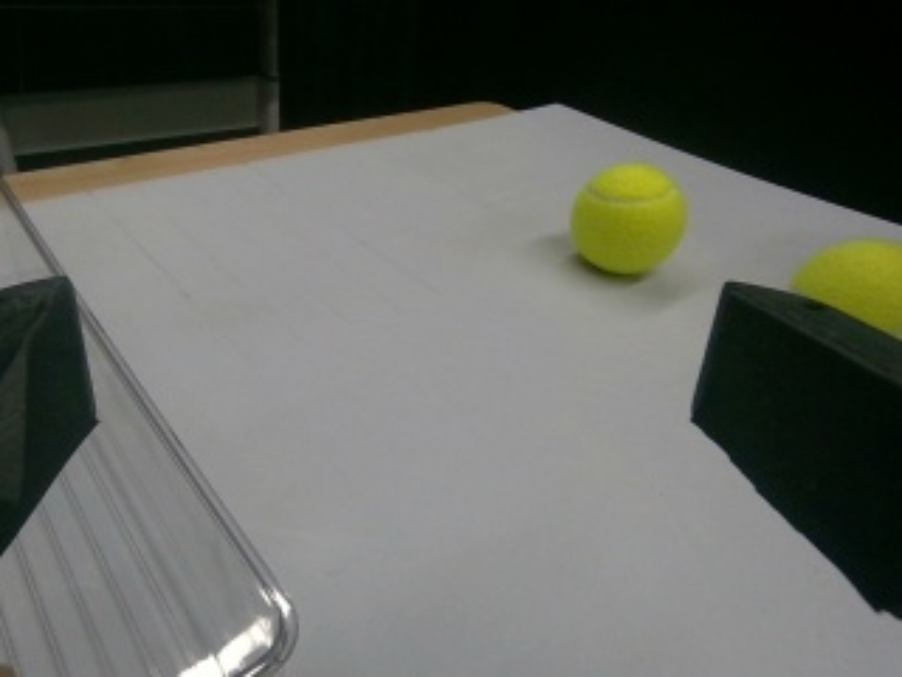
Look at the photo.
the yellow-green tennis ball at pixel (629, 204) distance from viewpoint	34.8 cm
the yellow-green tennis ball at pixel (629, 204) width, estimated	6.4 cm
